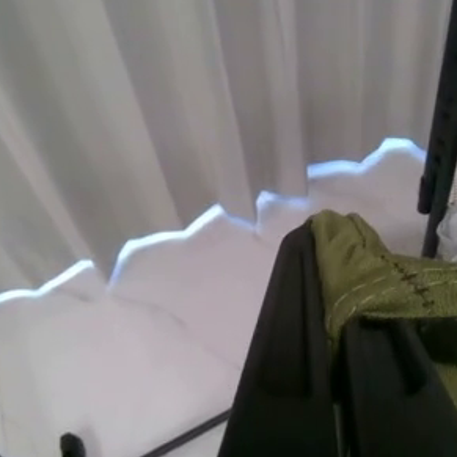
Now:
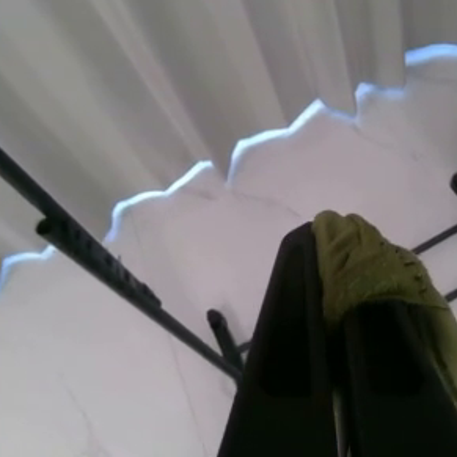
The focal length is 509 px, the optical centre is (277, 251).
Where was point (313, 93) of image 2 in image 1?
[211, 198]
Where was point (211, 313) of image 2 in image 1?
[66, 438]
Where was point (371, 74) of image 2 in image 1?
[273, 183]
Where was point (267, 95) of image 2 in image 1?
[161, 193]
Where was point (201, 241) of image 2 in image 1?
[70, 350]
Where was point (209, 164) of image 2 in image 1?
[91, 264]
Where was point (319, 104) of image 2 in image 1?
[218, 209]
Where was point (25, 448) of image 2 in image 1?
out of view
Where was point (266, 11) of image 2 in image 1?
[162, 106]
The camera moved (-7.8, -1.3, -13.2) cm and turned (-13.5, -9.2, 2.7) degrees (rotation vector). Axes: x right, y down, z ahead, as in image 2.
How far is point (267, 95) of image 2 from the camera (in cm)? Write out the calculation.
Same point in image 1: (161, 193)
Lens distortion: small
With the camera's turn undone = (161, 193) rotated by (13.5, 9.2, -2.7) degrees = (235, 73)
Shift in x = 235 - 267 = -32 px
Pixels from centre = 235 - 277 = -42 px
Depth = (focal length · move right - pixels from centre · move ahead) / shift = (509 · (-7.8) - (-42) · (-13.2)) / (-32) = (-3970.2 - 554.4) / (-32) = -4524.6 / (-32) = 141.4 cm
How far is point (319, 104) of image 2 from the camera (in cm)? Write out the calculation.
Same point in image 1: (218, 209)
Lens distortion: small
With the camera's turn undone = (218, 209) rotated by (13.5, 9.2, -2.7) degrees = (295, 85)
Shift in x = 295 - 319 = -24 px
Pixels from centre = 295 - 277 = 18 px
Depth = (focal length · move right - pixels from centre · move ahead) / shift = (509 · (-7.8) - 18 · (-13.2)) / (-24) = (-3970.2 - (-237.6)) / (-24) = -3732.6 / (-24) = 155.5 cm
